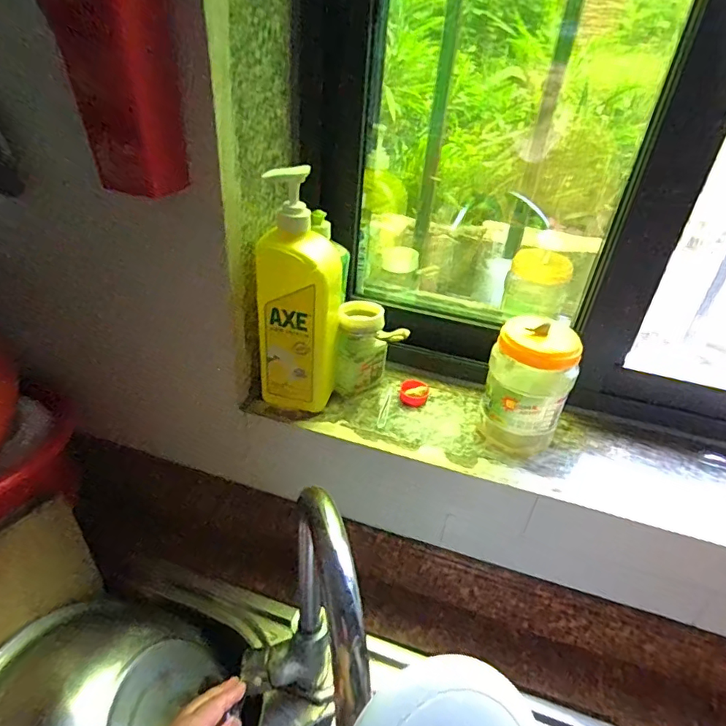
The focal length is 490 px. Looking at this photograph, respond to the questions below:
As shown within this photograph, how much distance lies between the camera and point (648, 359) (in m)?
0.698

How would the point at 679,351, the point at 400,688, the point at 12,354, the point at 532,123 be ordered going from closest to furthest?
the point at 400,688
the point at 12,354
the point at 679,351
the point at 532,123

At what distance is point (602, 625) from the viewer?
590mm

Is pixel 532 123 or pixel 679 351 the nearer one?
pixel 679 351

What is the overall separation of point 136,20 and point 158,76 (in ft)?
0.134

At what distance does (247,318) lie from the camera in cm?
57.6

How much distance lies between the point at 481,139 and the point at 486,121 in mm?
89

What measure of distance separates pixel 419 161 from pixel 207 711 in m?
2.617

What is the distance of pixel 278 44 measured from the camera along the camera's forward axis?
501 mm

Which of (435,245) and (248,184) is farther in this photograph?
(435,245)

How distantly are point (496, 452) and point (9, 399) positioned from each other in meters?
0.523

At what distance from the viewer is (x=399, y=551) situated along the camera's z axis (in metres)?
0.641

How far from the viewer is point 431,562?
0.631 meters

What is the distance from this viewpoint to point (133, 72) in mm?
387

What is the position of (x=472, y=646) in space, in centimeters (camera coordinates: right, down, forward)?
(14.0, 36.2, 62.8)

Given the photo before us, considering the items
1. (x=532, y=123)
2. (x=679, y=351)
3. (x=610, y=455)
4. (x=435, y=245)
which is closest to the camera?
(x=610, y=455)

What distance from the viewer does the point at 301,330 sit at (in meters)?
0.555

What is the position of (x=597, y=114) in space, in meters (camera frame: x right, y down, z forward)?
(1.053, -1.115, 2.204)

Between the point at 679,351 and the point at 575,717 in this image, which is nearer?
the point at 575,717

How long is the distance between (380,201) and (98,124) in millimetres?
429

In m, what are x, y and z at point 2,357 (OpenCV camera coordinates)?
(-0.339, -0.005, 0.462)

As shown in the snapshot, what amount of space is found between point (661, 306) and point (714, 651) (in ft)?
1.377

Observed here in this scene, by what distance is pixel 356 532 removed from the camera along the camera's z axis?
0.648 metres
